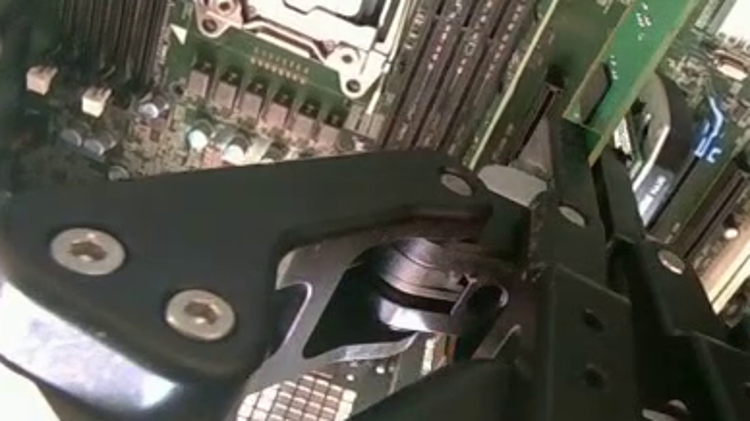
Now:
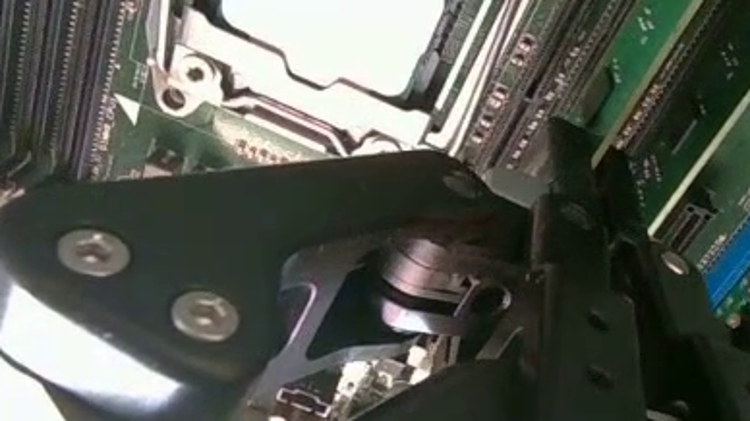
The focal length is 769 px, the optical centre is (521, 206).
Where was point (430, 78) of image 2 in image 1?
[374, 5]
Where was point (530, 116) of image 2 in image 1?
[441, 29]
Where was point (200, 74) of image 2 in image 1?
[227, 6]
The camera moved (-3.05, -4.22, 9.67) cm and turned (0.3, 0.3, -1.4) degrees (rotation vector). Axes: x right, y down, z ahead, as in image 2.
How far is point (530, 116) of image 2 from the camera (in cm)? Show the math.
Match in image 1: (441, 29)
Lens distortion: small
Corrected for the turn = (441, 29) rotated by (-0.3, -0.3, 1.4) degrees = (441, 31)
Disparity in x = 441 − 530 = -89 px
Pixels from centre = 441 − 521 = -80 px
Depth = (focal length × move right − pixels from centre × move ahead) / disparity = (769 × (-3.05) − (-80) × 9.67) / (-89) = (-2345.45 − (-773.6)) / (-89) = -1571.85 / (-89) = 17.7 cm
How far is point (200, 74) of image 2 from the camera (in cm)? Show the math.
Match in image 1: (227, 6)
Lens distortion: small
Corrected for the turn = (227, 6) rotated by (-0.3, -0.3, 1.4) degrees = (228, 3)
Disparity in y = 3 − 74 = -71 px
Pixels from centre = 3 − 206 = -203 px
Depth = (focal length × move down − pixels from centre × move ahead) / disparity = (769 × (-4.22) − (-203) × 9.67) / (-71) = (-3245.18 − (-1963.01)) / (-71) = -1282.17 / (-71) = 18.1 cm
